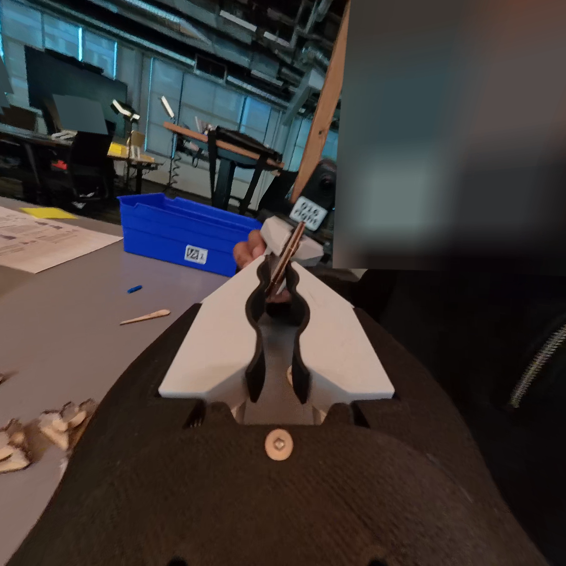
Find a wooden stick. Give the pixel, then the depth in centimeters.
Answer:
(145, 317), 30.1 centimeters

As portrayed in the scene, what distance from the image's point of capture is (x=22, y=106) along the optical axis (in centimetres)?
447.8

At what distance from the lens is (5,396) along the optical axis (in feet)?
0.582

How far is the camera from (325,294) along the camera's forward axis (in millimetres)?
102

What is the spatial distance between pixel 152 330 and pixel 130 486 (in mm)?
277

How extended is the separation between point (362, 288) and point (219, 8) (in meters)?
4.759

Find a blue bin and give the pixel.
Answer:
(180, 233)

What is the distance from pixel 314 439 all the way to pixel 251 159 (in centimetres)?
175.4

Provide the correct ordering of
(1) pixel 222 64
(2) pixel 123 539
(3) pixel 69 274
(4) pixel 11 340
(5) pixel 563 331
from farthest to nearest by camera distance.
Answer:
(1) pixel 222 64 → (3) pixel 69 274 → (4) pixel 11 340 → (5) pixel 563 331 → (2) pixel 123 539

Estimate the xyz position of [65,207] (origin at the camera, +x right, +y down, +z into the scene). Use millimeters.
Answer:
(-1900, -657, 2072)

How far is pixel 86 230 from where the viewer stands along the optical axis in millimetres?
504

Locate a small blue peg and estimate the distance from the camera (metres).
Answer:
(134, 289), 0.350 metres

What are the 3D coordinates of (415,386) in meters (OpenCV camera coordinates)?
(0.037, 0.029, 0.066)

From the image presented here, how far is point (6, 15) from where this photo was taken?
4.243 metres

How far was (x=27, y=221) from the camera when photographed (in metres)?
0.456

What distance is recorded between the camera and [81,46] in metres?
4.688

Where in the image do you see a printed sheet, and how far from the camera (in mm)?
(39,242), 399 mm

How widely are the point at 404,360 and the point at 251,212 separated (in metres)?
2.044

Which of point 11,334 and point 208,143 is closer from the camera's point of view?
point 11,334

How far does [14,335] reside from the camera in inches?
8.85

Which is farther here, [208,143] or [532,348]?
[208,143]

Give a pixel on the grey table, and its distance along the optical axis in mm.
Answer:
(76,321), 264 mm
